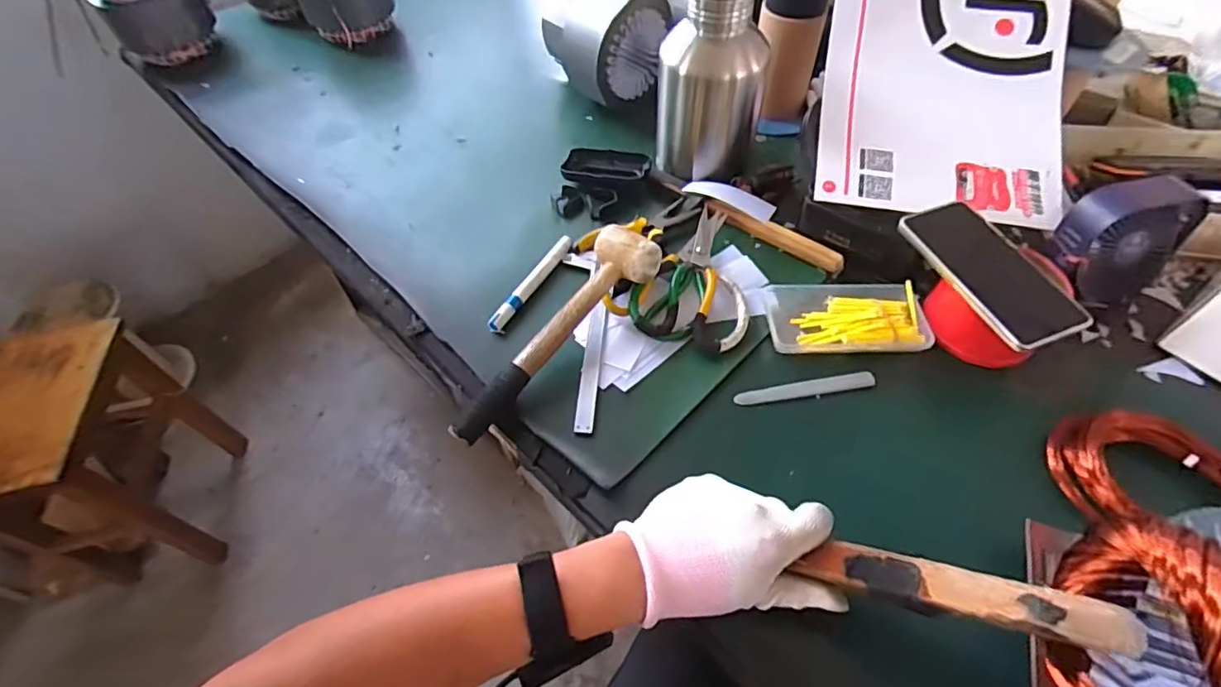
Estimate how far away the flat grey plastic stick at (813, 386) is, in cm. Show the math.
Opposite edges: (733, 401), (875, 377)
Actual size ≈ 13.3 cm
Size in the image = √((875 − 733)² + (401 − 377)²) = 144 px
Focal length ≈ 570 px
Distance = focal length × actual size / size in the image = 570 × 13.3 / 144 = 52.6 cm
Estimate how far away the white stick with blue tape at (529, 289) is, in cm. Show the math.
Opposite edges: (568, 237), (491, 332)
Actual size ≈ 13.1 cm
Size in the image = √((568 − 491)² + (332 − 237)²) = 122 px
Distance = focal length × actual size / size in the image = 570 × 13.1 / 122 = 61.2 cm
